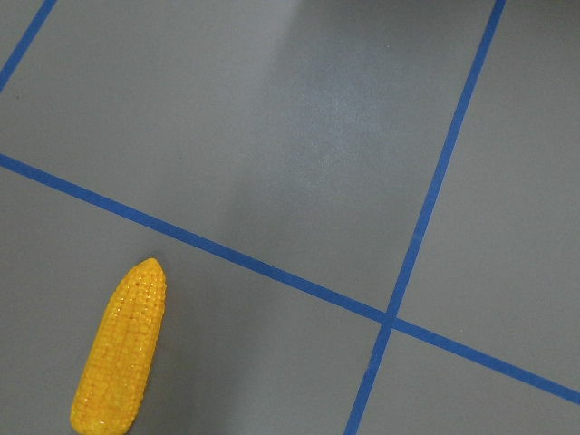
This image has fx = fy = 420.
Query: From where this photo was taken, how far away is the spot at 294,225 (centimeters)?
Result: Estimated at 37cm.
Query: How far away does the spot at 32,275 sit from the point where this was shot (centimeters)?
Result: Looks like 34cm.
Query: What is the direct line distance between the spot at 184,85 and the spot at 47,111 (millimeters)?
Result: It comes to 120mm.
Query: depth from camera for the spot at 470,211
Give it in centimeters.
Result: 39cm or so.
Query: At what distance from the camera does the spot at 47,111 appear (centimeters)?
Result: The spot at 47,111 sits about 36cm away.
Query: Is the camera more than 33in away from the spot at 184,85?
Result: nope
